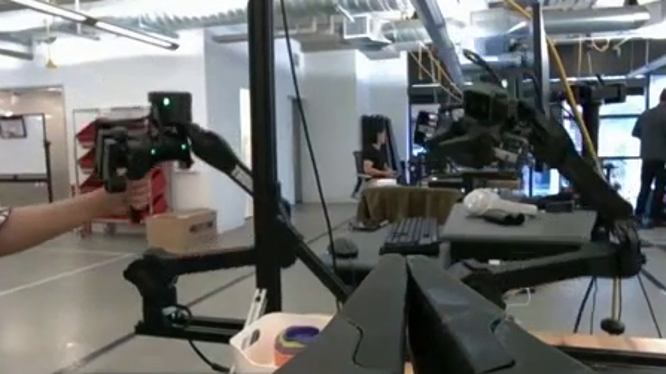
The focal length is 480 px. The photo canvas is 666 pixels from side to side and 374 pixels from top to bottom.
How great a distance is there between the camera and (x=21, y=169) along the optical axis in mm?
5887

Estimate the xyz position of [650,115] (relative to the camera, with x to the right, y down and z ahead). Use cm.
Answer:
(357.6, -80.6, 519.8)

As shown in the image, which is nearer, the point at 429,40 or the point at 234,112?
the point at 429,40

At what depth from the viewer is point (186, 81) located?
574.2 centimetres

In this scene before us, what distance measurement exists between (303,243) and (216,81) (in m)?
5.38

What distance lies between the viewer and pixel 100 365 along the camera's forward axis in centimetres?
268.6

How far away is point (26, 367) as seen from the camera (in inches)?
106.25

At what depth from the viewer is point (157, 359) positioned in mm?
2745

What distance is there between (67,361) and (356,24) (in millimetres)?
4420

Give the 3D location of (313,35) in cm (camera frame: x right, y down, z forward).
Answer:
(-22.4, -185.1, 592.4)

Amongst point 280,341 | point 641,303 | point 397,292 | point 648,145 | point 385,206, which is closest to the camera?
point 397,292

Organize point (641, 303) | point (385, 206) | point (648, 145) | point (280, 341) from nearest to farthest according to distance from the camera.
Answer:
point (280, 341) → point (385, 206) → point (641, 303) → point (648, 145)

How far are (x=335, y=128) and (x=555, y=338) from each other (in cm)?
520.3

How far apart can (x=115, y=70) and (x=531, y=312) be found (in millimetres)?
5178

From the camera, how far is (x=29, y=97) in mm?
5881

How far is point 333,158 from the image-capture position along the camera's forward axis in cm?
595.1

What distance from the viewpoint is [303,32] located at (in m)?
5.79

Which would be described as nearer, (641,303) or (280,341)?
(280,341)

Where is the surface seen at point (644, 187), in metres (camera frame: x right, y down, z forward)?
(3.579, -0.001, 5.306)

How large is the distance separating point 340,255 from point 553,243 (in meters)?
0.51

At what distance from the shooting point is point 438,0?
4.92 m

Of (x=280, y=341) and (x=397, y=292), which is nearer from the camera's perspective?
(x=397, y=292)

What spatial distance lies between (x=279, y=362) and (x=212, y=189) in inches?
212.06
